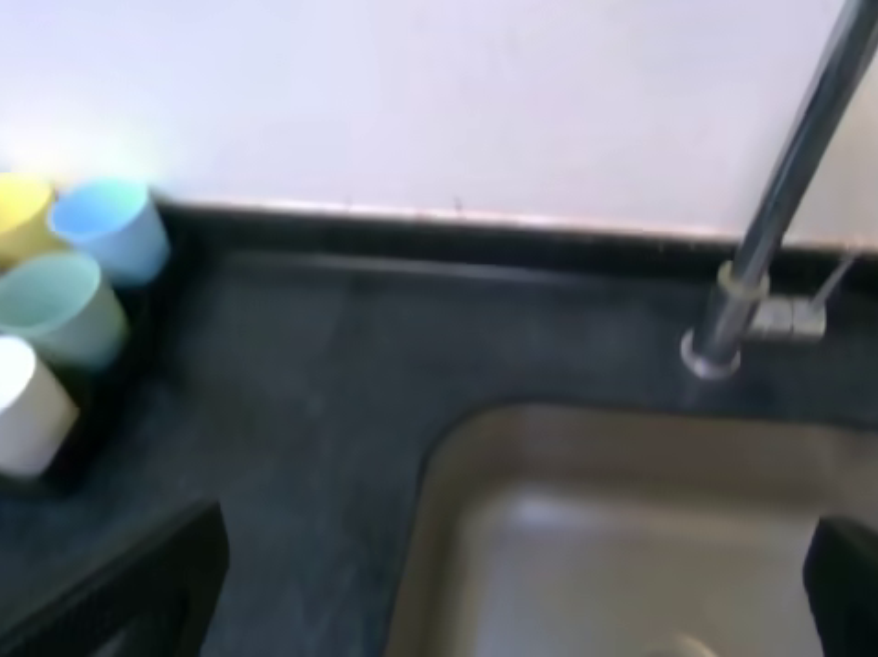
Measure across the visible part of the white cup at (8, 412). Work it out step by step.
Actual size ≈ 8.9 cm
Edges: (8, 336), (8, 474)
Apparent size = 474 - 336 = 138 px
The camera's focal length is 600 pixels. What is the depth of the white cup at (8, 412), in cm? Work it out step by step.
Distance from the camera = focal length * actual size / apparent size = 600 * 8.9 / 138 = 38.7 cm
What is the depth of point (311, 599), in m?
0.379
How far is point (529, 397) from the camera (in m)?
0.476
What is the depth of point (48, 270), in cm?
44.3
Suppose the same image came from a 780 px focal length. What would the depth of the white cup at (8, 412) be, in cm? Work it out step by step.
Distance from the camera = focal length * actual size / apparent size = 780 * 8.9 / 138 = 50.3 cm
